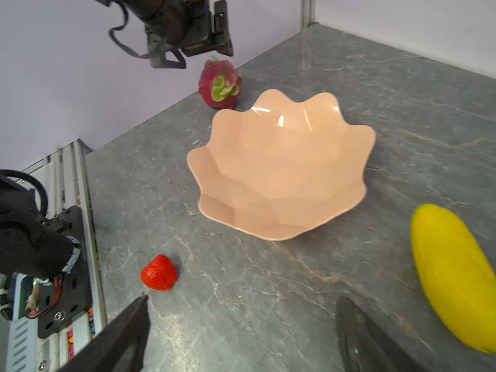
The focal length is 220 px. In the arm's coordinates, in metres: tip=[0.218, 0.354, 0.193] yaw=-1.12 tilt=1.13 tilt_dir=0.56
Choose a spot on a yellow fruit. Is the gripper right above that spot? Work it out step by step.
Yellow fruit: pixel (460, 281)
Going straight down, the gripper lands at: (275, 341)
Offset right in the image ≈ 0.170 m
Offset up in the image ≈ 0.034 m
Image right, in the arm's axes = (cos(yaw), sin(yaw)) = (cos(-1.12), sin(-1.12)) = (0.436, -0.900)
Image up, in the arm's axes = (-sin(yaw), cos(yaw)) = (0.900, 0.436)
Move = offset right × image right + offset up × image up = 0.170 × (0.436, -0.900) + 0.034 × (0.900, 0.436) = (0.105, -0.138) m
New position = tip + move = (0.218, 0.354) + (0.105, -0.138) = (0.323, 0.216) m
Distance to move = √(0.105² + (-0.138)²) = 0.173 m
Lined up (within 0.02 m)? 0.173 ≥ 0.02, so no
